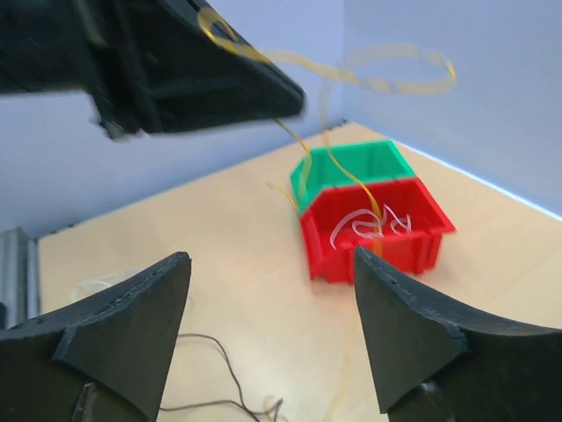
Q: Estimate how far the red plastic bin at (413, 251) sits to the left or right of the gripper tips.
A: About 16.8 centimetres to the right.
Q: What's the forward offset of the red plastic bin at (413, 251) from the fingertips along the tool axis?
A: Approximately 15.8 centimetres.
